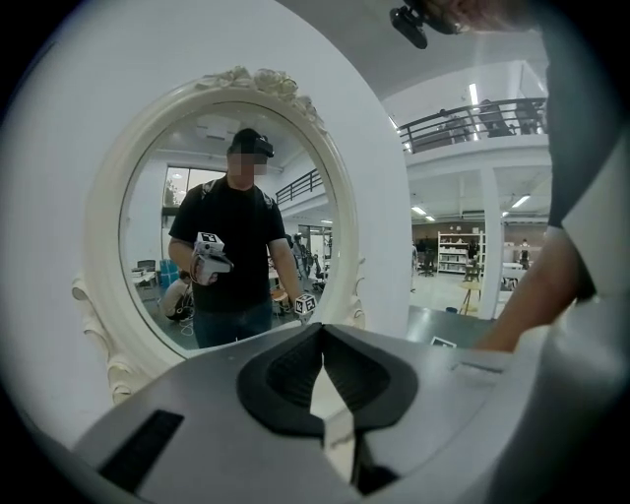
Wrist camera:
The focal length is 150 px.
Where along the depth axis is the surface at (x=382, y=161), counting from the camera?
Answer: 1.9 feet
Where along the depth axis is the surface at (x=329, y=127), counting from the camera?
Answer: 1.1 feet
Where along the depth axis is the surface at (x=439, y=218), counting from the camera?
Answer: 15.6 feet
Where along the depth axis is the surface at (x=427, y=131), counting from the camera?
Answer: 6.8 feet
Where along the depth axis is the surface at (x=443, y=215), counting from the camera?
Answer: 15.2 feet
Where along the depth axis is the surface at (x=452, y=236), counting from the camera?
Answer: 14.6 feet
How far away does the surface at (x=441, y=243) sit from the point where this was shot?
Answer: 15.3 feet
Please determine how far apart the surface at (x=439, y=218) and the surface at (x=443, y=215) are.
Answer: 0.6 feet
